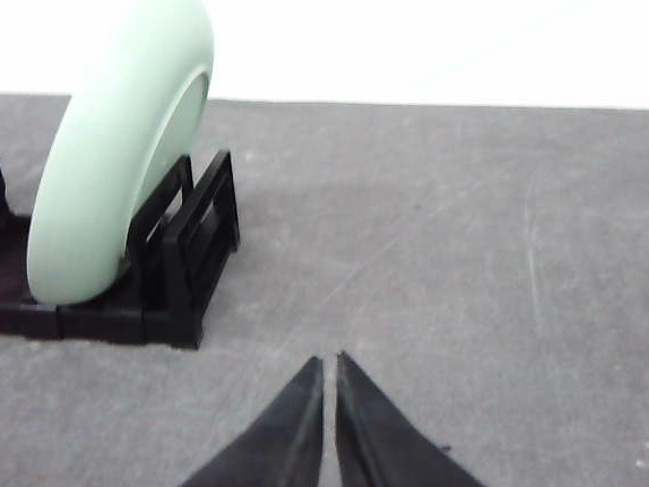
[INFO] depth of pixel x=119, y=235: 259 millimetres
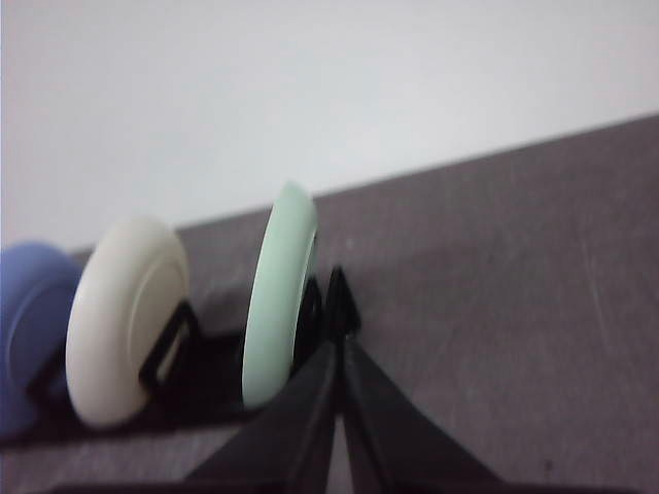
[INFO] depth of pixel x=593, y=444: 321 millimetres
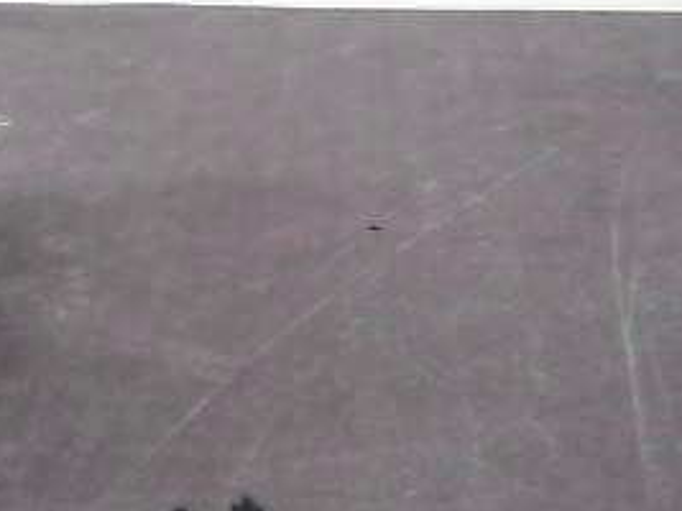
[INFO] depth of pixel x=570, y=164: 529 millimetres
